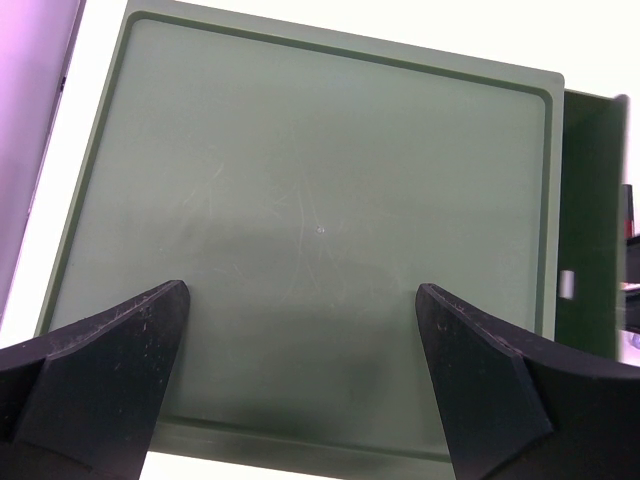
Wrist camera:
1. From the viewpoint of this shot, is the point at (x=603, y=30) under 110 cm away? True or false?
true
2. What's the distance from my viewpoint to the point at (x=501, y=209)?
16.6 cm
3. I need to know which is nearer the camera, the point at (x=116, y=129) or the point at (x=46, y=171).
the point at (x=116, y=129)
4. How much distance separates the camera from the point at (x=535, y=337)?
9.2 cm
